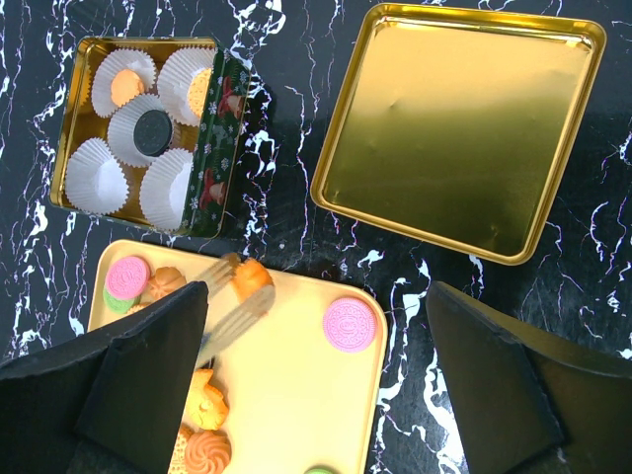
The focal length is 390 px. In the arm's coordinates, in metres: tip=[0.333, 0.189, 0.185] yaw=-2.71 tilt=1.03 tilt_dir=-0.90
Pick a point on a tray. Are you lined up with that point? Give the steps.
Tray: at (301, 395)
Where the gripper would land if lowered straight down: (396, 287)
Gap right in the image: about -0.082 m
Gap up in the image: about -0.091 m
Image right, in the arm's axes = (cos(yaw), sin(yaw)) = (cos(-2.71), sin(-2.71)) = (-0.908, -0.418)
Image up, in the arm's axes = (-sin(yaw), cos(yaw)) = (0.418, -0.908)
Move = gap right * image right + gap up * image up = -0.082 * (-0.908, -0.418) + (-0.091) * (0.418, -0.908) = (0.036, 0.117) m
Goal = tip + move = (0.333, 0.189) + (0.036, 0.117) = (0.369, 0.306) m
Length of the move = sqrt(0.036^2 + 0.117^2) = 0.122 m
Lined up (within 0.02 m)? 0.122 >= 0.02, so no
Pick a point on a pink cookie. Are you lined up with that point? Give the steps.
Pink cookie: at (350, 318)
Where the gripper would land if lowered straight down: (396, 287)
Gap right in the image: about -0.035 m
Gap up in the image: about -0.024 m
Image right, in the arm's axes = (cos(yaw), sin(yaw)) = (cos(-2.71), sin(-2.71)) = (-0.908, -0.418)
Image up, in the arm's axes = (-sin(yaw), cos(yaw)) = (0.418, -0.908)
Move = gap right * image right + gap up * image up = -0.035 * (-0.908, -0.418) + (-0.024) * (0.418, -0.908) = (0.022, 0.036) m
Goal = tip + move = (0.333, 0.189) + (0.022, 0.036) = (0.355, 0.225) m
Length of the move = sqrt(0.022^2 + 0.036^2) = 0.042 m
Lined up (within 0.02 m)? 0.042 >= 0.02, so no
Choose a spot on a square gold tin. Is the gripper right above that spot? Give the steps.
Square gold tin: at (215, 133)
Where the gripper would land if lowered straight down: (396, 287)
Gap right in the image: about -0.141 m
Gap up in the image: about 0.131 m
Image right, in the arm's axes = (cos(yaw), sin(yaw)) = (cos(-2.71), sin(-2.71)) = (-0.908, -0.418)
Image up, in the arm's axes = (-sin(yaw), cos(yaw)) = (0.418, -0.908)
Move = gap right * image right + gap up * image up = -0.141 * (-0.908, -0.418) + 0.131 * (0.418, -0.908) = (0.183, -0.060) m
Goal = tip + move = (0.333, 0.189) + (0.183, -0.060) = (0.516, 0.129) m
Length of the move = sqrt(0.183^2 + (-0.060)^2) = 0.193 m
Lined up (within 0.02 m)? 0.193 >= 0.02, so no
